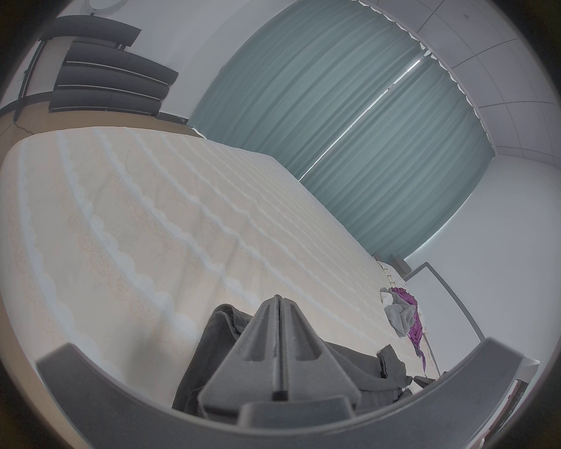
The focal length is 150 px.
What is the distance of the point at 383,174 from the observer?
1403 millimetres

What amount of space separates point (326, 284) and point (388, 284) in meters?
1.026

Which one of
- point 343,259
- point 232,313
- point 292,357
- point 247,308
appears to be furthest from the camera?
point 343,259

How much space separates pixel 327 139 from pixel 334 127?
0.155 m

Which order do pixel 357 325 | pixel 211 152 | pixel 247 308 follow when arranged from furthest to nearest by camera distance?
pixel 211 152, pixel 357 325, pixel 247 308

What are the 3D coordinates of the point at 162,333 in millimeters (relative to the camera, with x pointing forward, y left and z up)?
(91, 100, -93)

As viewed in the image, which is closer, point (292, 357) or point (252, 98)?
point (292, 357)

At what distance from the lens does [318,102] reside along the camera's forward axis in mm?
1281

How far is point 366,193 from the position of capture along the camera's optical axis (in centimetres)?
150.0

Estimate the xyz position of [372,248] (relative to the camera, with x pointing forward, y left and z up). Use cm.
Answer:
(167.1, -114.1, -29.2)

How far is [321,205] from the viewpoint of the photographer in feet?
3.870

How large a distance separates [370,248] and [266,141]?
1740 mm

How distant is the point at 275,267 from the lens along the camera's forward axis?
26.6 cm

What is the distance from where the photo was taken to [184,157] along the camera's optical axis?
302 mm

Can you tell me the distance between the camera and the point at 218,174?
0.357m

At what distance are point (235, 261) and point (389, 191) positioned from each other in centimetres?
183.7

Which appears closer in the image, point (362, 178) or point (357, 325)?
point (357, 325)

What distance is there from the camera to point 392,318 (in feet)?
1.604

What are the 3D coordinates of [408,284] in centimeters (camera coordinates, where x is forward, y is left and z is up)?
(139.8, -153.4, -71.8)

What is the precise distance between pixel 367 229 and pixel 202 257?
181.7cm

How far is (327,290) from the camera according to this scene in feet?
1.107

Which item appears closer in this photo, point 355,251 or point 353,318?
point 353,318

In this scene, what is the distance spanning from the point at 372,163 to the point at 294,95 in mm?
1090
